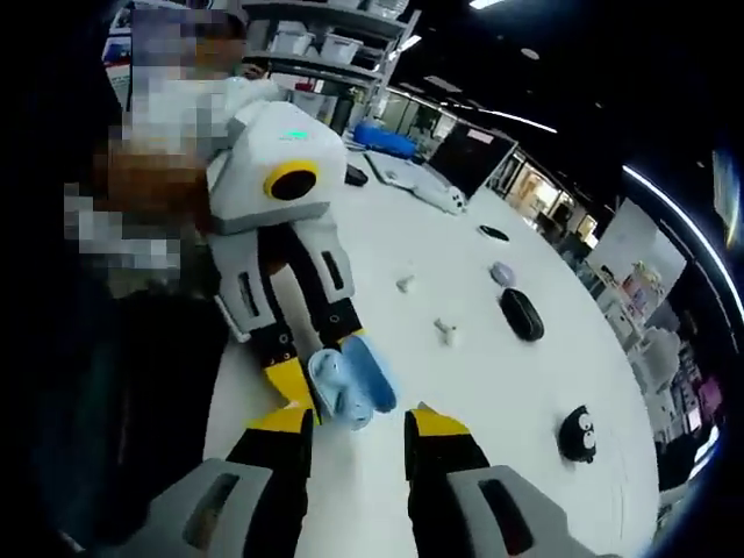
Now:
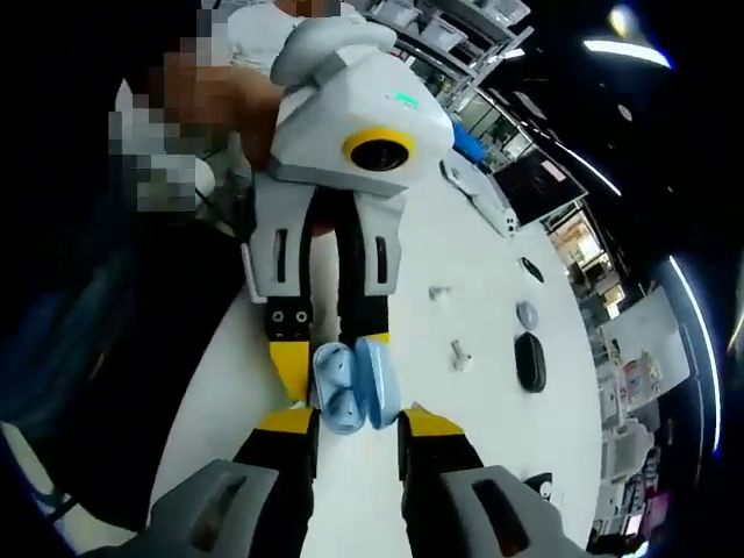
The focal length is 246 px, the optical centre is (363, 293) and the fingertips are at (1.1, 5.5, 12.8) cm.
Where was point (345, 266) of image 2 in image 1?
[305, 285]
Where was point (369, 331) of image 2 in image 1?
[345, 332]
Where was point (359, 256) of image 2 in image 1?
[313, 271]
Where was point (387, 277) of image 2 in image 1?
[343, 282]
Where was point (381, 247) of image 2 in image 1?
[329, 259]
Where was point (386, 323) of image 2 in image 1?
[357, 320]
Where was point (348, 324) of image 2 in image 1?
[325, 332]
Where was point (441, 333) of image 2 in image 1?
[419, 316]
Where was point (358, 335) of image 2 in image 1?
[338, 338]
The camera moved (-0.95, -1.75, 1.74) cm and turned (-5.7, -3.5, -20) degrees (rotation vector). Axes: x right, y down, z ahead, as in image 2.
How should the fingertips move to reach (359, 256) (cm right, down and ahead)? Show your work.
Same point in image 1: (313, 271)
Lens distortion: small
Without the rotation = (313, 271) rotated by (5.7, 3.5, 20) degrees = (342, 233)
Parallax in y = 233 - 256 = -23 px
Pixels from centre = 233 - 293 = -60 px
Depth = (focal length * move down - pixels from centre * move ahead) / parallax = (246 * (-1.75) - (-60) * 1.74) / (-23) = (-430.5 - (-104.4)) / (-23) = -326.1 / (-23) = 14.2 cm
Right of the camera = (x - centre x) * depth / focal length = (359 - 363) * 14.2 / 246 = -0.2 cm
Down from the camera = (y - centre y) * depth / focal length = (256 - 293) * 14.2 / 246 = -2.1 cm
Offset = (right, down, depth) - fingertips = (-0.2, -2.1, 14.2) - (1.1, 5.5, 12.8) = (-1.3, -7.6, 1.4) cm
Between the fingers? no
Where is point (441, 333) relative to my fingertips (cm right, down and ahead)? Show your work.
Same point in image 1: (419, 316)
Lens distortion: small
Without the rotation = (419, 316) rotated by (5.7, 3.5, 20) degrees = (427, 313)
Parallax in y = 313 - 333 = -20 px
Pixels from centre = 313 - 293 = 20 px
Depth = (focal length * move down - pixels from centre * move ahead) / parallax = (246 * (-1.75) - 20 * 1.74) / (-20) = (-430.5 - 34.8) / (-20) = -465.3 / (-20) = 23.3 cm
Right of the camera: about 7.7 cm
Down from the camera: about 3.9 cm
Offset = (right, down, depth) - fingertips = (7.7, 3.9, 23.3) - (1.1, 5.5, 12.8) = (6.6, -1.6, 10.5) cm
Between the fingers? no
